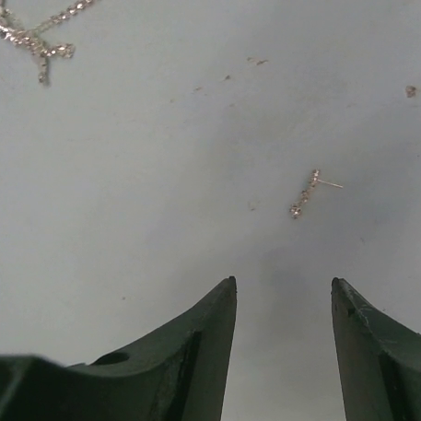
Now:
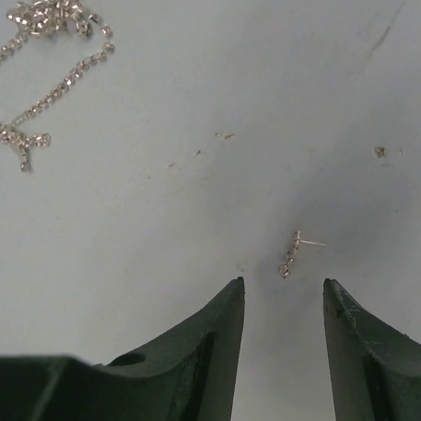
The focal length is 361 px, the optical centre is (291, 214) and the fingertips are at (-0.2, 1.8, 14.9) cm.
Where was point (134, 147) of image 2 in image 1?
[162, 67]
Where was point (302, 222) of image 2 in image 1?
[322, 160]
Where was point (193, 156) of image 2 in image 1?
[222, 81]
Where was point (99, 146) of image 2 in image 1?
[126, 63]
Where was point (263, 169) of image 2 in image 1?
[291, 100]
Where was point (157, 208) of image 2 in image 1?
[175, 136]
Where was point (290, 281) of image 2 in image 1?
[302, 224]
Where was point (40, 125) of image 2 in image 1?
[66, 34]
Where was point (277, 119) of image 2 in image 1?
[314, 47]
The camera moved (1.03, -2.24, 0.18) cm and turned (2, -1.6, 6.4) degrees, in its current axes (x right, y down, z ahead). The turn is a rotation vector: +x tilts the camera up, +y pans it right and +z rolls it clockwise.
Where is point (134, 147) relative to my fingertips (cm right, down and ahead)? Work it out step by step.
Match in image 1: (162, 67)
Lens distortion: small
Corrected for the turn = (162, 67) rotated by (-2, 1.6, -6.4) degrees = (160, 97)
Parallax in y = 97 - 147 = -50 px
Pixels from centre = 97 - 214 = -117 px
Depth = (focal length * move down - pixels from centre * move ahead) / parallax = (361 * (-2.24) - (-117) * 0.18) / (-50) = (-808.64 - (-21.06)) / (-50) = -787.58 / (-50) = 15.8 cm
Right of the camera = (x - centre x) * depth / focal length = (134 - 291) * 15.8 / 361 = -6.9 cm
Down from the camera = (y - centre y) * depth / focal length = (147 - 214) * 15.8 / 361 = -2.9 cm
From the fingertips = (right, down, depth) - fingertips = (-6.9, -2.9, 15.8) - (-0.2, 1.8, 14.9) = (-6.7, -4.7, 0.9) cm
Between the fingers? no
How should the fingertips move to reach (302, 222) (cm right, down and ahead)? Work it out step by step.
Match in image 1: (322, 160)
Lens distortion: small
Corrected for the turn = (322, 160) rotated by (-2, 1.6, -6.4) degrees = (326, 169)
Parallax in y = 169 - 222 = -53 px
Pixels from centre = 169 - 214 = -45 px
Depth = (focal length * move down - pixels from centre * move ahead) / parallax = (361 * (-2.24) - (-45) * 0.18) / (-53) = (-808.64 - (-8.1)) / (-53) = -800.54 / (-53) = 15.1 cm
Right of the camera = (x - centre x) * depth / focal length = (302 - 291) * 15.1 / 361 = 0.5 cm
Down from the camera = (y - centre y) * depth / focal length = (222 - 214) * 15.1 / 361 = 0.3 cm
From the fingertips = (right, down, depth) - fingertips = (0.5, 0.3, 15.1) - (-0.2, 1.8, 14.9) = (0.7, -1.5, 0.2) cm
Between the fingers? maybe
